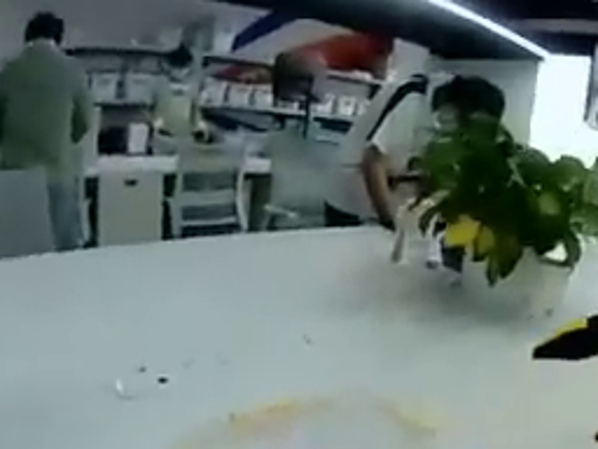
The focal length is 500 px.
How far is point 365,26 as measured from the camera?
644.0 cm

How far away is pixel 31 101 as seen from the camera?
2115 mm

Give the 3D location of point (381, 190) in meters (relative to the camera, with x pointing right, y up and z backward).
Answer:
(0.278, 0.117, -1.665)

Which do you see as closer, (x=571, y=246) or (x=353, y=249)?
(x=571, y=246)

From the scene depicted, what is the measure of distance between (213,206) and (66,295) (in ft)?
8.174

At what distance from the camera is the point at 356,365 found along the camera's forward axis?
0.581m

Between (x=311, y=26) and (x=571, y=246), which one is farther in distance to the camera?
(x=311, y=26)

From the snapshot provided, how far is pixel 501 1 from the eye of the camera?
447.9 centimetres

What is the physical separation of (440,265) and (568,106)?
5437mm

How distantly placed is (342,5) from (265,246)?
573.2 cm

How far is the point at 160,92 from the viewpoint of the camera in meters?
4.536

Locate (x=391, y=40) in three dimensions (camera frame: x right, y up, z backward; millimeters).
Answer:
(1262, 2788, -6998)

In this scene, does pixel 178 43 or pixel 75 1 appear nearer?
pixel 75 1

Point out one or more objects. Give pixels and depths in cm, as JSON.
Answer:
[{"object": "green potted plant", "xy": [512, 199], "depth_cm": 71.5}]

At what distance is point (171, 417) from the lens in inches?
17.50

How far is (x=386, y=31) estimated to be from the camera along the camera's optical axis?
649.8cm

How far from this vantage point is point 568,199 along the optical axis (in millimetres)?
683

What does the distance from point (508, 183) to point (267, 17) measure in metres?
6.186
